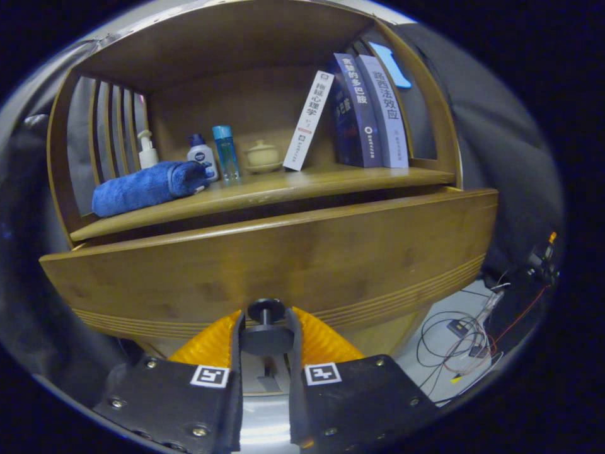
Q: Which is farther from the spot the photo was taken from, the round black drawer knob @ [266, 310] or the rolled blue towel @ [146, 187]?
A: rolled blue towel
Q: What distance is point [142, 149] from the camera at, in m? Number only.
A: 0.335
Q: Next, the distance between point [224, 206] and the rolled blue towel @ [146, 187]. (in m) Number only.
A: 0.136
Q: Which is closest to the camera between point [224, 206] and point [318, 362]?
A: point [318, 362]
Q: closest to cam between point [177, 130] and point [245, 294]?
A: point [245, 294]
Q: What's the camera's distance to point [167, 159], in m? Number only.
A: 0.435
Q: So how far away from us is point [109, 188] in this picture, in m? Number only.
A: 0.192
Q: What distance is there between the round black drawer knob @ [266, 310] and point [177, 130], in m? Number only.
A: 0.543
